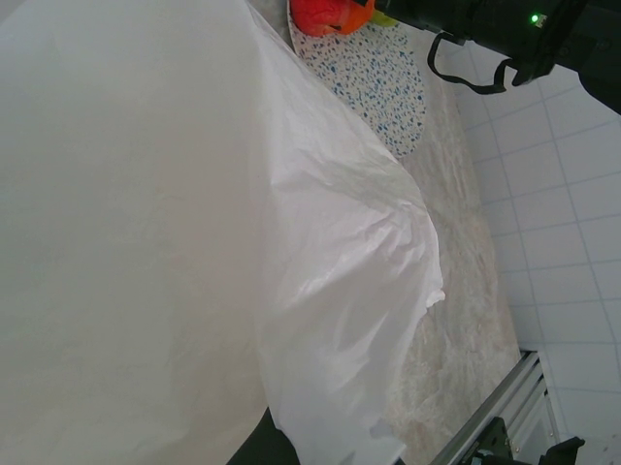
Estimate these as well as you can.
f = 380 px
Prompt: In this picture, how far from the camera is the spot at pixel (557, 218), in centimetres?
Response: 63.6 centimetres

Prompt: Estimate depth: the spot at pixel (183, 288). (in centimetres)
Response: 26.7 centimetres

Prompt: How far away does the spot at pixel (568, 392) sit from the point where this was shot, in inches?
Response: 26.2 inches

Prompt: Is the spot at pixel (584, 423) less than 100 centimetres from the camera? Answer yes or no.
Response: Yes

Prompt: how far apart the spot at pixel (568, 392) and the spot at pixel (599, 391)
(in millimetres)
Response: 46 millimetres

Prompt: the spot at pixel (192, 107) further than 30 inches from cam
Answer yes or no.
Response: No

